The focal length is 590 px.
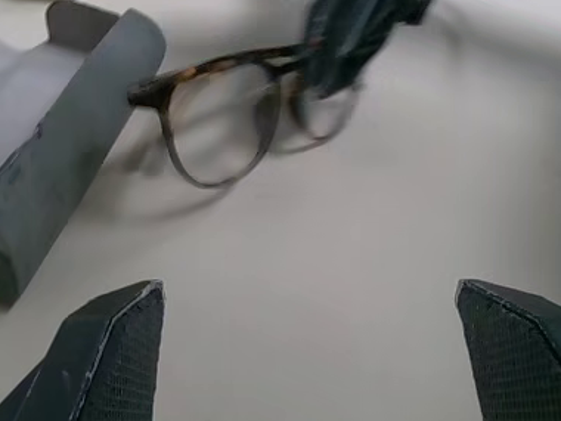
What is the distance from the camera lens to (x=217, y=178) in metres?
0.243

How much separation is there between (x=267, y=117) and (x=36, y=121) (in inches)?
4.02

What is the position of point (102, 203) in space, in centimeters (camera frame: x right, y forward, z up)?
(-6.9, 22.5, 0.3)

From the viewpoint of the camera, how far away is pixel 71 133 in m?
0.210

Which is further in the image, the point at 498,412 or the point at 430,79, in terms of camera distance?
the point at 430,79

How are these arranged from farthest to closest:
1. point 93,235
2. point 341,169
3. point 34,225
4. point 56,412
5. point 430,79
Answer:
point 430,79, point 341,169, point 93,235, point 34,225, point 56,412

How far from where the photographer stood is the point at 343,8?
0.814ft

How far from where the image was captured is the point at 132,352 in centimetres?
8.1

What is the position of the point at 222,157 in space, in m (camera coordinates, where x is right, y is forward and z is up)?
(-0.025, 0.252, 0.022)

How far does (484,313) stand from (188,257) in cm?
13.2

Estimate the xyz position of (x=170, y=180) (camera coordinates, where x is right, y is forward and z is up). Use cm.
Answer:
(-4.5, 23.8, 1.2)

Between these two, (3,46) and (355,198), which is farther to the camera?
(3,46)

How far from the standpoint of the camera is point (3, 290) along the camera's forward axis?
178 mm

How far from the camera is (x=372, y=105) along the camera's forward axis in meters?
0.292

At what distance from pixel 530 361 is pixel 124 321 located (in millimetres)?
55

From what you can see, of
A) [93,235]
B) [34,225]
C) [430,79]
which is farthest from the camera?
[430,79]

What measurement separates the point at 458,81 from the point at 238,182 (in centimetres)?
14.8

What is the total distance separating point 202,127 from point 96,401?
0.208 metres

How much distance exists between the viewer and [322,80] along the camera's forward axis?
0.792 ft

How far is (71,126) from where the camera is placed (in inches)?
8.28

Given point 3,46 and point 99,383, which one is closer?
point 99,383

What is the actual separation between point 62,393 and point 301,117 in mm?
226

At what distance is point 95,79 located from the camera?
22.2 cm
